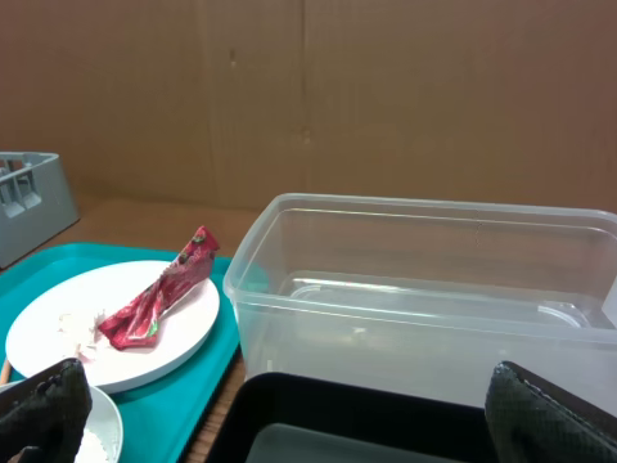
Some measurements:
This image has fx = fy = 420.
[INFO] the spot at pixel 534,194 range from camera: 57 centimetres
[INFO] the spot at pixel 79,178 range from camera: 72 centimetres
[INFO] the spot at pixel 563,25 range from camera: 48 centimetres
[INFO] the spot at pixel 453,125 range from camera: 55 centimetres
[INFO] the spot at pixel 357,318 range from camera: 26 centimetres
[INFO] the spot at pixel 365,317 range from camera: 25 centimetres
